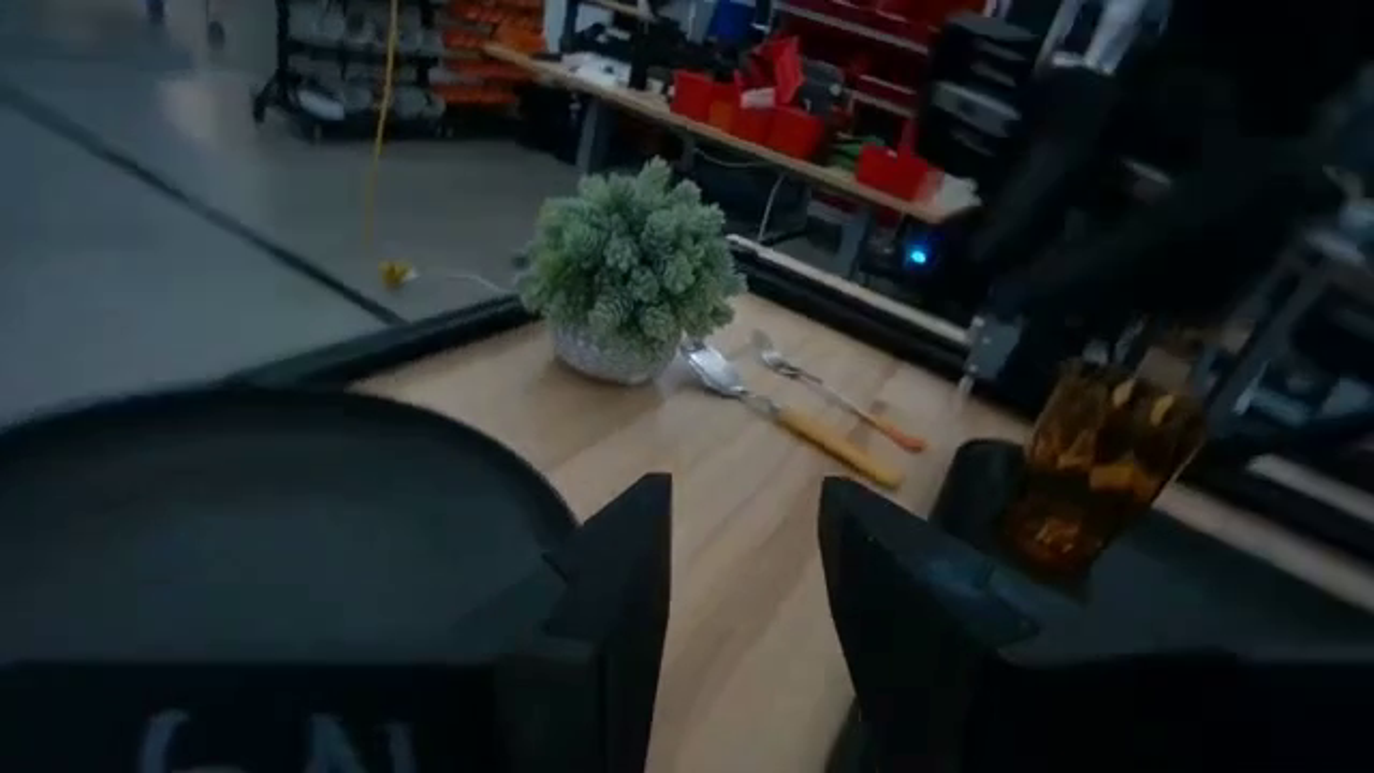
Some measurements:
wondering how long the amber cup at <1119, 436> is around 12.8cm
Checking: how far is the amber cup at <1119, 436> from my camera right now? around 39.3cm
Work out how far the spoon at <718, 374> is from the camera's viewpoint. around 52.6cm
